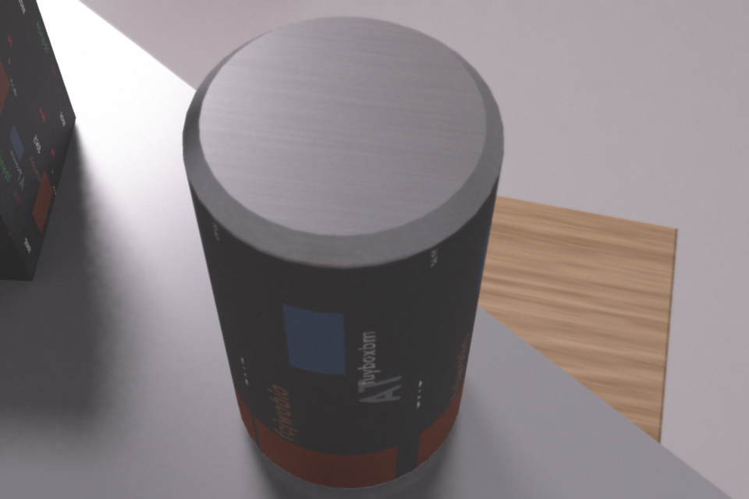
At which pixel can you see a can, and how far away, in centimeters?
(345, 238), 20.0 centimeters

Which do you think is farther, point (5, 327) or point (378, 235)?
point (5, 327)

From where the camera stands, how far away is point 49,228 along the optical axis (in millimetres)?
349

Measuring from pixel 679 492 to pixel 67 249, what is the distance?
0.661ft

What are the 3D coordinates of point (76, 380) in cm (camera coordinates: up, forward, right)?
(-3.9, 31.8, -8.9)

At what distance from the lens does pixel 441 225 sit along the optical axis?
0.670 feet

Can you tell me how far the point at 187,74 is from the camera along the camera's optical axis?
1944 millimetres

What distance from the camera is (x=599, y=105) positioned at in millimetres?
1911

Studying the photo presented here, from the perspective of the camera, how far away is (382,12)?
203.7 cm

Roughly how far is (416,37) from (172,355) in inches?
5.54

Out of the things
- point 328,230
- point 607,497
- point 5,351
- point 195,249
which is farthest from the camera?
point 195,249

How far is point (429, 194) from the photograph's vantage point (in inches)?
8.08

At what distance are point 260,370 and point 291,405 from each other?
0.013 metres

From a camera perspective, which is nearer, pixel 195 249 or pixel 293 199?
pixel 293 199

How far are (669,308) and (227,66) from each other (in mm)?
494

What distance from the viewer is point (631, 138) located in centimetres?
186.9

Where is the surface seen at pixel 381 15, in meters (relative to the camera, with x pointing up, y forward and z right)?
(0.446, 2.033, 0.014)

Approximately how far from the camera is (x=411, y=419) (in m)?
0.267
